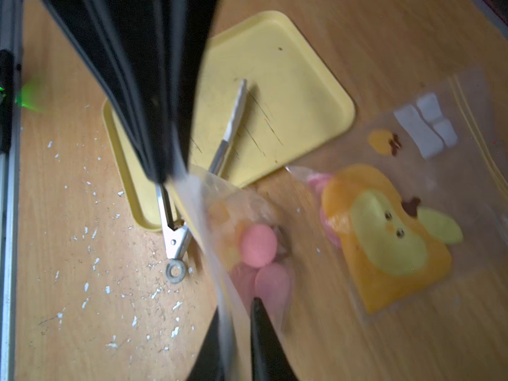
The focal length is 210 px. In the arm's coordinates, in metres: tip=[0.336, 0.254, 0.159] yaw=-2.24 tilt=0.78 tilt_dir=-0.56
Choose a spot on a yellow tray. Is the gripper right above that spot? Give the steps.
Yellow tray: at (299, 105)
Where the gripper would land: (248, 282)
Gap right in the image ≈ 0.069 m
Gap up in the image ≈ 0.208 m
Image right, in the arm's axes = (cos(yaw), sin(yaw)) = (cos(-2.24), sin(-2.24)) = (-0.620, -0.784)
Image up, in the arm's axes = (-sin(yaw), cos(yaw)) = (0.784, -0.620)
Move = gap right · image right + gap up · image up = 0.069 · (-0.620, -0.784) + 0.208 · (0.784, -0.620) = (0.120, -0.183) m
Goal = tip + move = (0.336, 0.254) + (0.120, -0.183) = (0.456, 0.071) m
Distance to move = √(0.120² + (-0.183)²) = 0.219 m
Lined up (within 0.02 m)? 0.219 ≥ 0.02, so no
